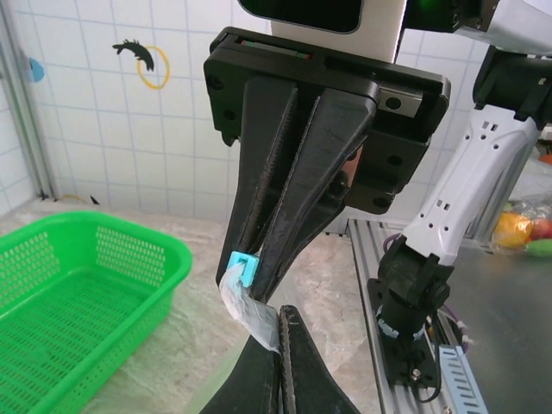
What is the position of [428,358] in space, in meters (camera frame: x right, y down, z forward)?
(0.212, 0.207, 0.463)

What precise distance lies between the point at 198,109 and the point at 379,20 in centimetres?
63.5

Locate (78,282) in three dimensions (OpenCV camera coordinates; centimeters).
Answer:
(-31.3, 11.8, 53.5)

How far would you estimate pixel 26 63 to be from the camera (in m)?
0.68

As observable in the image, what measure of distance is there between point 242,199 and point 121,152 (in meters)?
0.74

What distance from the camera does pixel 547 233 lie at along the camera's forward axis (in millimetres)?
691

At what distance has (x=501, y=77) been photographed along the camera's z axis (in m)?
0.37

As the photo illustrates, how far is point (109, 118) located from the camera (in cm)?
72.9

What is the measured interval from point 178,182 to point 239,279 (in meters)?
0.72

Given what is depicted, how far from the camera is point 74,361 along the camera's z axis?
41.7 centimetres

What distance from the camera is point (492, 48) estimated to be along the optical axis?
375 mm

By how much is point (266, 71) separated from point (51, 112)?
79.0 centimetres

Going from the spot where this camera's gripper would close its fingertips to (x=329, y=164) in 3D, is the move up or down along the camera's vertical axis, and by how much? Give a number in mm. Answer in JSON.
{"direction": "up", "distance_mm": 48}

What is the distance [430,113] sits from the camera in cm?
13.6

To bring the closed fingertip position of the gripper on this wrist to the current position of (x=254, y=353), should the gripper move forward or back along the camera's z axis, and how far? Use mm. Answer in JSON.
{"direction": "back", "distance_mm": 27}

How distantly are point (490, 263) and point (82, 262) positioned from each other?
768mm

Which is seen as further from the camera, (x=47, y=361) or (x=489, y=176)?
(x=47, y=361)

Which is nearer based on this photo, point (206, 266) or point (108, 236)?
point (108, 236)

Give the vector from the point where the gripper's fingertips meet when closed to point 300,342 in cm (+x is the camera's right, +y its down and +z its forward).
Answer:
(0.4, -0.5, -2.4)

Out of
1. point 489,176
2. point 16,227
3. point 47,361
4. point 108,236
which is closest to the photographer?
point 489,176

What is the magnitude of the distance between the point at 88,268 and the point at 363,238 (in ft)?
1.74

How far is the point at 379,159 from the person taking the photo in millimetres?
153

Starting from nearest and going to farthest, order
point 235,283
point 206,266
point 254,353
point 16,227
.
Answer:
1. point 254,353
2. point 235,283
3. point 206,266
4. point 16,227

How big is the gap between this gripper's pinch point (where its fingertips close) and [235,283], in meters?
0.02

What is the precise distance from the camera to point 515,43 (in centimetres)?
30.8

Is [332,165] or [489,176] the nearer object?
[332,165]

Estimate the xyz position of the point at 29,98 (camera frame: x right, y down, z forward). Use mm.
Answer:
(-521, -233, 710)
